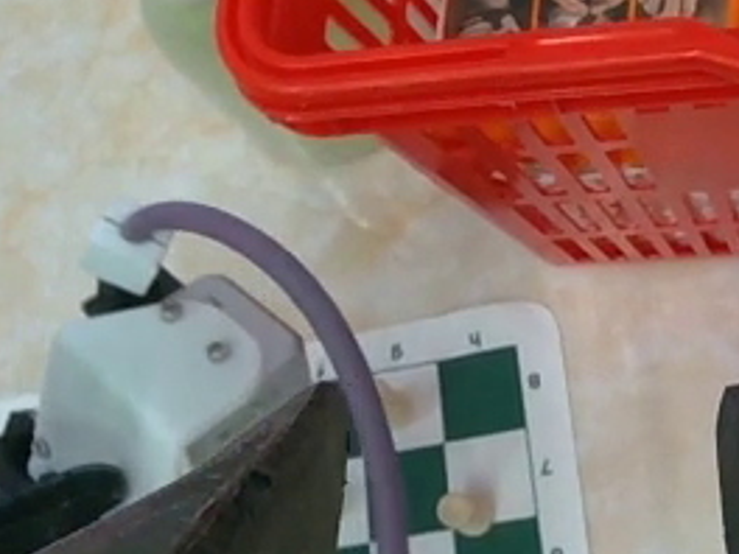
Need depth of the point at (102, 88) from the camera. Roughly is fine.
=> The depth is 61 centimetres.
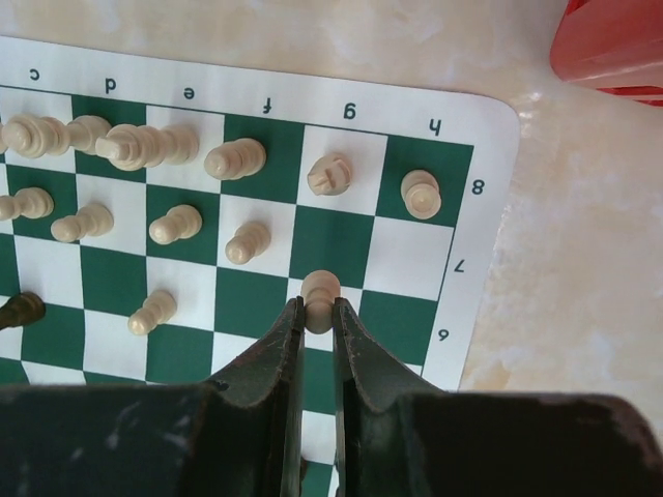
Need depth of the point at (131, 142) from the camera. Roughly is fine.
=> The depth is 14 centimetres.
